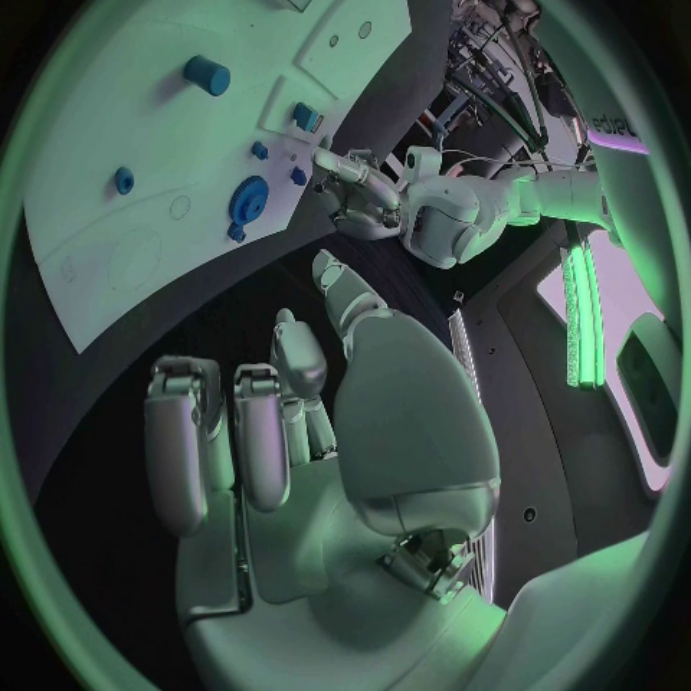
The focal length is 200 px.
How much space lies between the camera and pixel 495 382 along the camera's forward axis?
162.1cm

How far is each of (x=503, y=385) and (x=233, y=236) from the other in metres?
2.25

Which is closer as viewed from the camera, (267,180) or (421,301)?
(267,180)

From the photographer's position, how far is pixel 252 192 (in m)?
0.20

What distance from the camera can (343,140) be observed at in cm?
29.5

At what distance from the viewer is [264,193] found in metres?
0.22

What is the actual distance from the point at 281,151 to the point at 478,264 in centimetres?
325.6

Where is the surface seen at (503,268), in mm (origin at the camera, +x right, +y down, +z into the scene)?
(2564, -967, 2319)

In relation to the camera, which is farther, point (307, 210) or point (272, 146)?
point (307, 210)

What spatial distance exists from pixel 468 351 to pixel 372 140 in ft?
8.03

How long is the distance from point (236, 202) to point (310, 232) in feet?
1.21

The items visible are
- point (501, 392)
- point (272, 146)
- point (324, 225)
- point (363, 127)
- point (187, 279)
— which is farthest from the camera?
point (501, 392)

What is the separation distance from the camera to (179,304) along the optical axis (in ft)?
0.77

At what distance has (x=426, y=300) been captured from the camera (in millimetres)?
2525

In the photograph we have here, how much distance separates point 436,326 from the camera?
2.48m

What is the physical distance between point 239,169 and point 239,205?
0.04 meters

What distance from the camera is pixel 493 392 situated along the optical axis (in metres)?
1.60

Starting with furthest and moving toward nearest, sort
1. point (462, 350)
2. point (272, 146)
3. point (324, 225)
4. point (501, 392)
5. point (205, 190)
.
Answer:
point (462, 350) > point (501, 392) > point (324, 225) > point (272, 146) > point (205, 190)

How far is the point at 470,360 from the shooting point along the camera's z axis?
82.19 inches

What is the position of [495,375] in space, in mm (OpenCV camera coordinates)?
(1661, 253, 1666)

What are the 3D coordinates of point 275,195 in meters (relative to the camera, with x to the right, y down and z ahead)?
(-0.104, -0.195, 0.270)

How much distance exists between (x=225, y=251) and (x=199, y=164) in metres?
0.14
